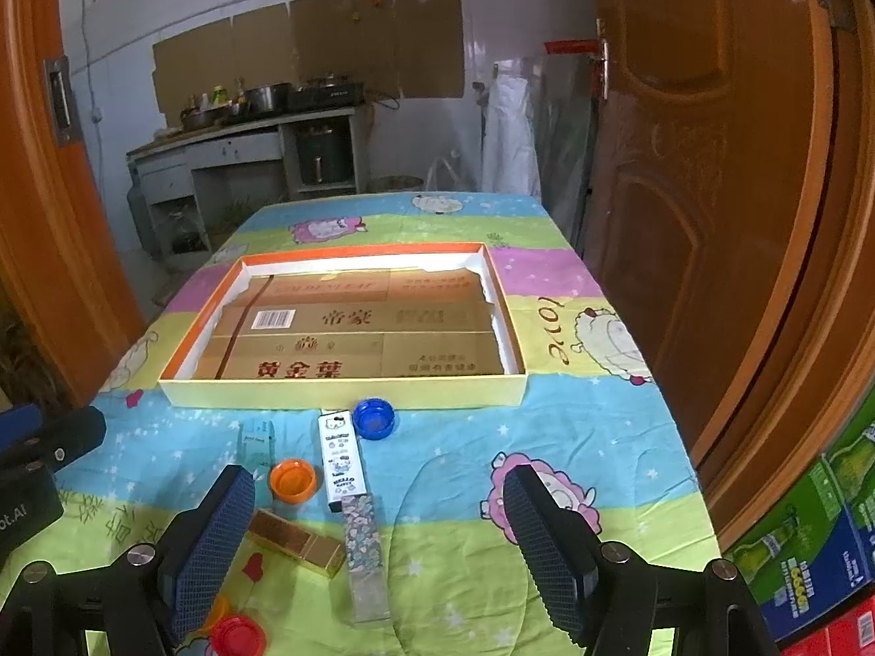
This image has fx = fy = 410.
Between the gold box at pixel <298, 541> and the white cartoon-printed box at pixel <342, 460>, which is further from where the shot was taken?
The white cartoon-printed box
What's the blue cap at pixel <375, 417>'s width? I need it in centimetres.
3.2 centimetres
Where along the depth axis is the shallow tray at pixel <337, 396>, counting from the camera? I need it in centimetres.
30.3 centimetres
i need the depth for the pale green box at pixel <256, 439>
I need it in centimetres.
28.7 centimetres
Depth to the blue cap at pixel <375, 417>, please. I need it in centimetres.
29.6 centimetres
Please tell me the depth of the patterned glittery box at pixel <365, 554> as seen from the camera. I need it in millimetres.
205 millimetres
